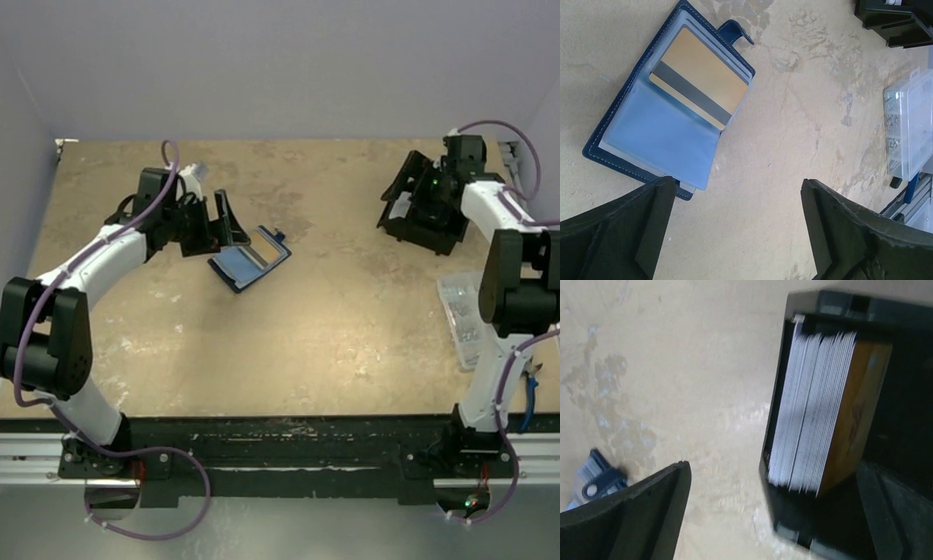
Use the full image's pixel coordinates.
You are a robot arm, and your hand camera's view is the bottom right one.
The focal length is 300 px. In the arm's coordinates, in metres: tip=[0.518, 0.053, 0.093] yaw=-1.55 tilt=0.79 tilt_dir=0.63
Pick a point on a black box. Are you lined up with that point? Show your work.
Black box: pixel (924, 321)
Where the gripper would land if lowered vertically: (792, 444)
Error right in the image ≈ 0.061 m
Error up in the image ≈ 0.062 m
Image right, in the arm's axes = (cos(yaw), sin(yaw)) = (cos(-1.55), sin(-1.55)) = (0.021, -1.000)
Image up, in the arm's axes = (-sin(yaw), cos(yaw)) = (1.000, 0.021)
Move = error right × image right + error up × image up = 0.061 × (0.021, -1.000) + 0.062 × (1.000, 0.021) = (0.063, -0.060) m
Goal = tip + move = (0.518, 0.053) + (0.063, -0.060) = (0.581, -0.007) m
Length of the move = √(0.063² + (-0.060)²) = 0.087 m
Lined up (within 0.02 m)? 0.087 ≥ 0.02, so no
